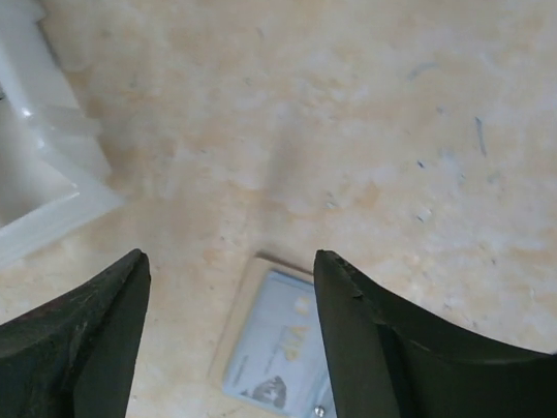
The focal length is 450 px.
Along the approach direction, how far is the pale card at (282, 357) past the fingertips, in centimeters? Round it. 3
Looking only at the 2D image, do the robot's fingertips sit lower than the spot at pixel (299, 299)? no
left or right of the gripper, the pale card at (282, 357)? right
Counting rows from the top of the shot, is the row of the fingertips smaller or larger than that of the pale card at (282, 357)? smaller
